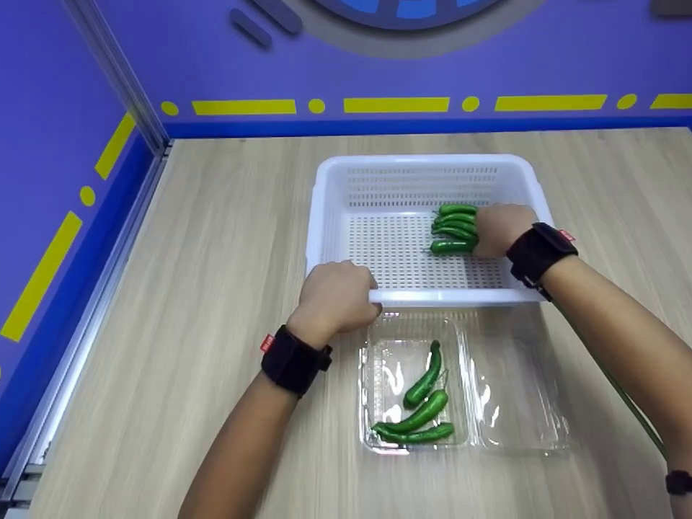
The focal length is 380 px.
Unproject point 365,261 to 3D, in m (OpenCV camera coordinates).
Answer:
(0.033, 0.003, 0.644)

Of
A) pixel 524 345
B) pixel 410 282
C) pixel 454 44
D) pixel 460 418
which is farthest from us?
pixel 454 44

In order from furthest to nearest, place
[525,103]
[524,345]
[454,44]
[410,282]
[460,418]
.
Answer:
1. [525,103]
2. [454,44]
3. [410,282]
4. [524,345]
5. [460,418]

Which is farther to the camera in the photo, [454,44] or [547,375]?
[454,44]

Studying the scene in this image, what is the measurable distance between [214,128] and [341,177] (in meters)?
0.391

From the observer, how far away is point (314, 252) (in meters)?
0.536

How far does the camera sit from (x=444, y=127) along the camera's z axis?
31.97 inches

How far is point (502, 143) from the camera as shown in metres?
0.793

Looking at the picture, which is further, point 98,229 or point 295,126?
point 295,126

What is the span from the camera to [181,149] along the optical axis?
0.822 m

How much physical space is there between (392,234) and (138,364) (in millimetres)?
442

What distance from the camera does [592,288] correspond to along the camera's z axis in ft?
1.331

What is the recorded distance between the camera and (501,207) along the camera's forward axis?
539mm

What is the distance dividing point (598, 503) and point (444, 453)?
180 mm

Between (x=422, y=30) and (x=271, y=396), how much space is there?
64.9 centimetres

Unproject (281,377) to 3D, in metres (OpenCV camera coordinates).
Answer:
(-0.068, 0.127, 0.414)

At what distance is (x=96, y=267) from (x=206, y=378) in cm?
34.2

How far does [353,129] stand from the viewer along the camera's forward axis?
828 millimetres

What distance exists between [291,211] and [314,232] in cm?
17.5

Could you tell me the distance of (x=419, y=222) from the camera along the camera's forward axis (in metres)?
0.673

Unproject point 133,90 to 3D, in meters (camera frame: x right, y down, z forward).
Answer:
(-0.423, -0.339, 0.771)

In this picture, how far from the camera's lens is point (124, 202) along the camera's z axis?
79.1cm
